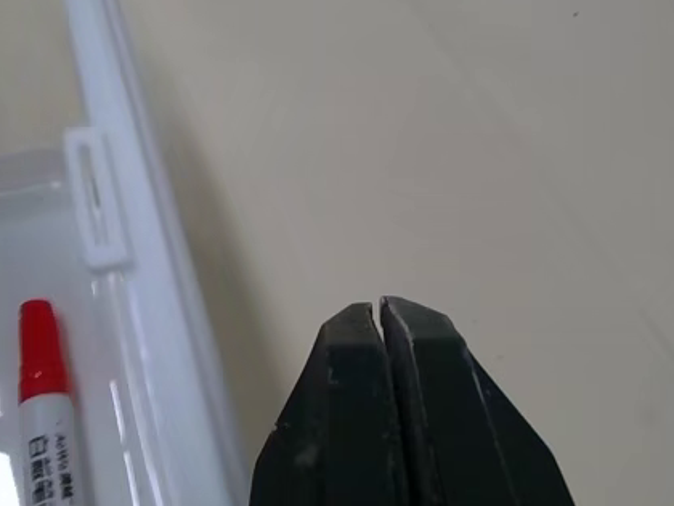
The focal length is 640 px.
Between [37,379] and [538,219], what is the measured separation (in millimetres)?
181

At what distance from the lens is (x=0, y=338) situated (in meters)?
0.186

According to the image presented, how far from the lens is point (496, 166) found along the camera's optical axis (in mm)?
252

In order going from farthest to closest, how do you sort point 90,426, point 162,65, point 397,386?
point 162,65 → point 90,426 → point 397,386

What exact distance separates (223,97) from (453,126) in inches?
3.69

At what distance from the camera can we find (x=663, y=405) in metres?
0.208

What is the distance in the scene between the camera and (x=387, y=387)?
0.072 metres

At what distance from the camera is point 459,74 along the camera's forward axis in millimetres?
277

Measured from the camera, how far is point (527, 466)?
6.4cm

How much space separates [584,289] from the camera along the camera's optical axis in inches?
8.96

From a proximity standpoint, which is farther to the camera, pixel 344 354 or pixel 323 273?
pixel 323 273

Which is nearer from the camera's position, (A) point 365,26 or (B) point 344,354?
(B) point 344,354

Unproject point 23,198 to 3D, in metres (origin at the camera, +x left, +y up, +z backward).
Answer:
(0.106, 0.018, -0.209)

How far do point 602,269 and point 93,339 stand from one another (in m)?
0.178

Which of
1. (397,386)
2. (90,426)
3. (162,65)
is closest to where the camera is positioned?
(397,386)

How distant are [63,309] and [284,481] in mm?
152

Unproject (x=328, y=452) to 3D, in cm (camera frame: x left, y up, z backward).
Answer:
(0.1, -2.0, -6.3)

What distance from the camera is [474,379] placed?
72mm

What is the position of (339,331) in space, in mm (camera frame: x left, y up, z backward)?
(0, -10, -81)

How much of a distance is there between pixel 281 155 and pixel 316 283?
0.057 meters

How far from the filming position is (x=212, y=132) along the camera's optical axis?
238 mm

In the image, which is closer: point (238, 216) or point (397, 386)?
point (397, 386)

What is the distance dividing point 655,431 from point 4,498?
0.640 ft
